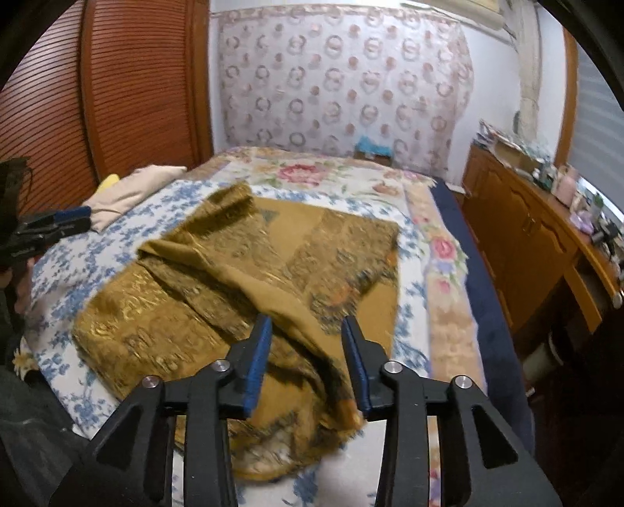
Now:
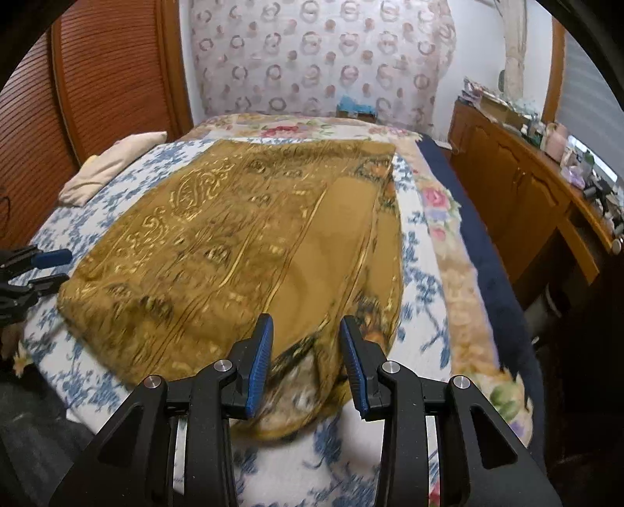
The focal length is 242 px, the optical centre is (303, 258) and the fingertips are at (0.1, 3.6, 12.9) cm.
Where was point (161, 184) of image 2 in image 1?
[177, 226]
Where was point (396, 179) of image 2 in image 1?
[401, 245]
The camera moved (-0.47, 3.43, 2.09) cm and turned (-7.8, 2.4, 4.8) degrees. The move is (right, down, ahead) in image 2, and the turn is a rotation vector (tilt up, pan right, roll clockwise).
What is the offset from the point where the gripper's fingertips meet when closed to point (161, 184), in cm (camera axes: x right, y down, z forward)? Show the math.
Same point in image 1: (177, 226)
Lens distortion: too large to triangulate
Estimated depth ≈ 24.9 cm
Right of the camera ≈ -17.4 cm
Down from the camera ≈ -9.1 cm
Offset = (right, down, depth) − fingertips = (-17.4, -9.1, 24.9) − (0.1, 3.6, 12.9) = (-17.5, -12.7, 12.0) cm
Between the fingers? no
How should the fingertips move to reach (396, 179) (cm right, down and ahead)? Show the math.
Same point in image 1: (401, 245)
Lens distortion: too large to triangulate
Estimated depth ≈ 29.9 cm
Right of the camera ≈ 12.6 cm
Down from the camera ≈ -10.7 cm
Offset = (right, down, depth) − fingertips = (12.6, -10.7, 29.9) − (0.1, 3.6, 12.9) = (12.5, -14.3, 17.0) cm
Between the fingers? no
